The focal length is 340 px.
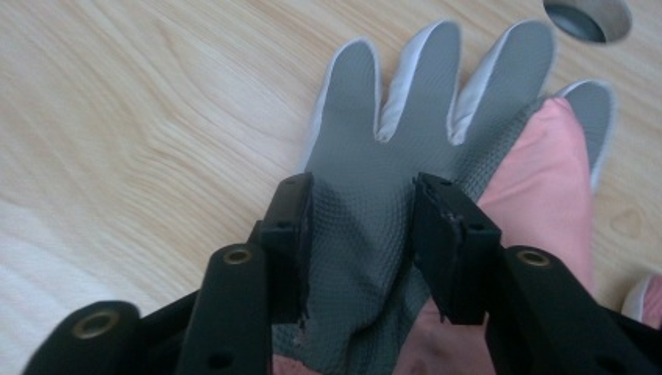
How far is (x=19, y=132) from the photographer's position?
0.462 ft

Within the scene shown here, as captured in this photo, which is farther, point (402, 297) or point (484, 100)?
point (484, 100)

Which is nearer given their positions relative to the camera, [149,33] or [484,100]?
[484,100]

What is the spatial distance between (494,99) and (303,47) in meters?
0.09

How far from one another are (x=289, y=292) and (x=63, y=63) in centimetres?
16.0

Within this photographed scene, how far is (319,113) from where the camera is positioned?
127 millimetres

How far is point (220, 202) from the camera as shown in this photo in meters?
0.14

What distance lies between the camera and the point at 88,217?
5.14 inches

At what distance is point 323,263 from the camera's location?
95mm

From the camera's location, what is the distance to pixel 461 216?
0.251 ft

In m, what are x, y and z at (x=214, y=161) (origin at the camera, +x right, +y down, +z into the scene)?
(-0.049, -0.011, 0.143)

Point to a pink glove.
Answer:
(547,180)

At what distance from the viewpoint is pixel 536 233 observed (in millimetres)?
102

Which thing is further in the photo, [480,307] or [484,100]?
[484,100]

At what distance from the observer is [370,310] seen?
0.09m

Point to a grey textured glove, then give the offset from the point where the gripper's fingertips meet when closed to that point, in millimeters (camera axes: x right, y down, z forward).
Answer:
(391,133), offset (14, -26, 13)

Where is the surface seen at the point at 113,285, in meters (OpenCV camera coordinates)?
(-0.079, 0.036, 0.123)

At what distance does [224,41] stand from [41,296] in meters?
0.13

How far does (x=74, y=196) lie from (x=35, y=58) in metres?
0.07
